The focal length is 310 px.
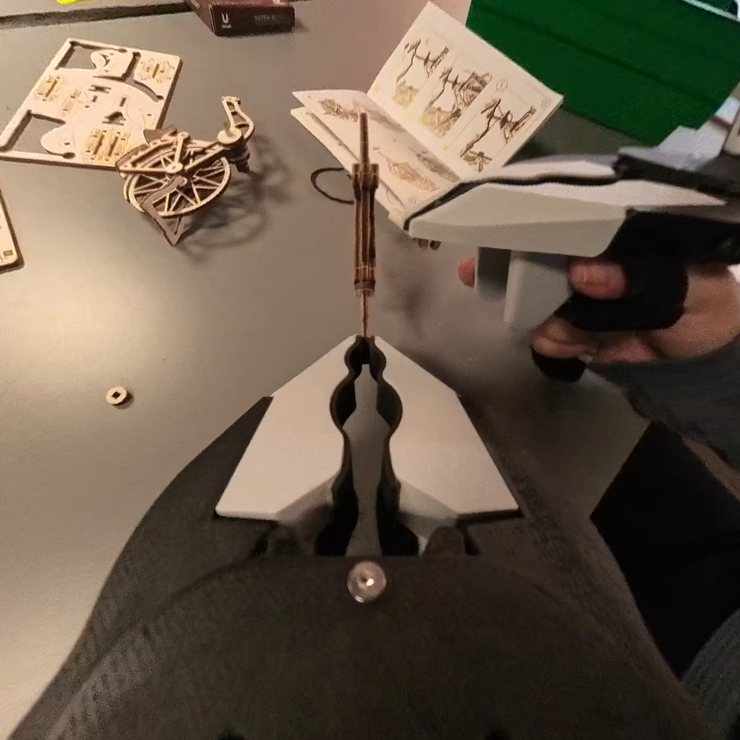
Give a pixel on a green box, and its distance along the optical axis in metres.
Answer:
(600, 52), 0.327 metres

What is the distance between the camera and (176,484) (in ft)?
0.229

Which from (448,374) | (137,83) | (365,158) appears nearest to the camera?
(365,158)

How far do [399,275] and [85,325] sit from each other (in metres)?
0.190

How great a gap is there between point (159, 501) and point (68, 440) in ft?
0.410

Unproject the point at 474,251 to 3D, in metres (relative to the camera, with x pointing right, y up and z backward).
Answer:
(0.082, 0.093, -0.245)

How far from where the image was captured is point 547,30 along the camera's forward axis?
331 mm

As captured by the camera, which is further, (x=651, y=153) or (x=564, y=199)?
(x=651, y=153)

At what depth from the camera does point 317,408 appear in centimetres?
9.1

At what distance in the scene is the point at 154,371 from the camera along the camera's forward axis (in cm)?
16.6

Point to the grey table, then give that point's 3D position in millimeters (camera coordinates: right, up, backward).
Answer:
(200, 340), at (-97, 17, -178)

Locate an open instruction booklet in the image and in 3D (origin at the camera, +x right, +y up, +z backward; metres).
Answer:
[440,120], at (0.065, 0.231, -0.287)

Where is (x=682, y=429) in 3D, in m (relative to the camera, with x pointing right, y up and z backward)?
(0.185, -0.035, -0.183)

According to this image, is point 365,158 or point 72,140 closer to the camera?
point 365,158

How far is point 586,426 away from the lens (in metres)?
0.195

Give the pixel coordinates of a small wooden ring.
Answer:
(119, 396)

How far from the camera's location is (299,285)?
20.5 centimetres

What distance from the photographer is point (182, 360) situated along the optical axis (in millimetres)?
171

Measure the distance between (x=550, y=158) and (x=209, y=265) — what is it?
198 mm

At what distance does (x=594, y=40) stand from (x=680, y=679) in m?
0.542

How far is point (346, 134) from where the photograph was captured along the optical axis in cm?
26.2
